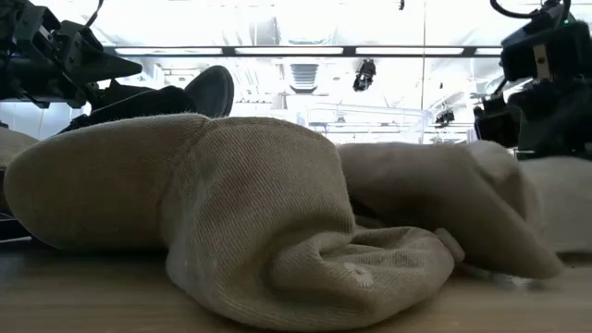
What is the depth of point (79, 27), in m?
0.397
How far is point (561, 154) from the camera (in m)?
0.288
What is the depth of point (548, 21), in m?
0.326
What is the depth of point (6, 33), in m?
0.374
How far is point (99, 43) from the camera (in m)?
0.431
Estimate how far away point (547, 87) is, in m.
0.274
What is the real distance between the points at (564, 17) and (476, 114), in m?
0.127
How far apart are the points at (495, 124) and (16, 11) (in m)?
0.603
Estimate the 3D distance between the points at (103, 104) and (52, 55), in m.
0.091
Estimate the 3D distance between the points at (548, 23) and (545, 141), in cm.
16.7
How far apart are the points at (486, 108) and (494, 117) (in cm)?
1.4
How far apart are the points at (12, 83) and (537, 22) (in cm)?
60.6
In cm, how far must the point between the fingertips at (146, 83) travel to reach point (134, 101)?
3.5
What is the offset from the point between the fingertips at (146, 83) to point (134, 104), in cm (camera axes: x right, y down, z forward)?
-2.6, 2.3, 1.9
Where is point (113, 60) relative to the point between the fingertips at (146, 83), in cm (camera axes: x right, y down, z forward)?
-2.5, -2.0, -3.1
